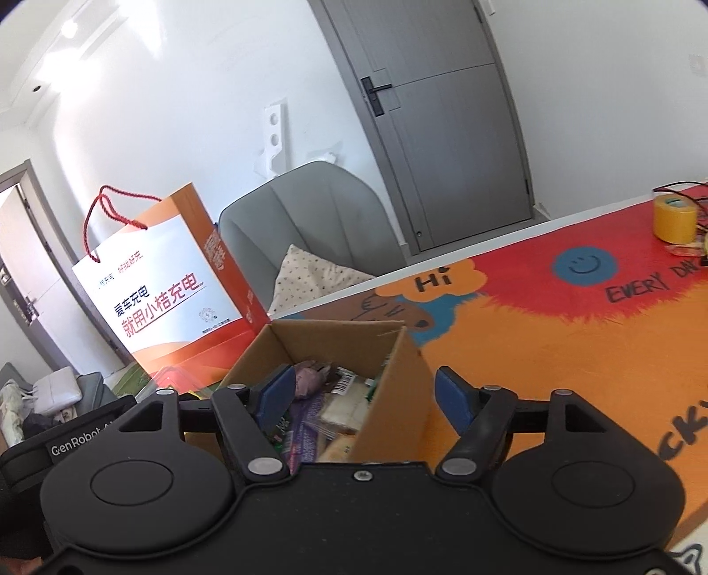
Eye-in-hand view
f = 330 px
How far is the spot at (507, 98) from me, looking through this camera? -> Approx. 1.51 meters.
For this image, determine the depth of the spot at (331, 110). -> Approx. 1.60 meters.
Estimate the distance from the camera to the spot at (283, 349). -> Approx. 0.34 meters.
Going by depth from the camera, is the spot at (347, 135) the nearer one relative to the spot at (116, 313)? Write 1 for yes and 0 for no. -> 0
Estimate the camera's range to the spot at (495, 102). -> Approx. 1.54 meters.
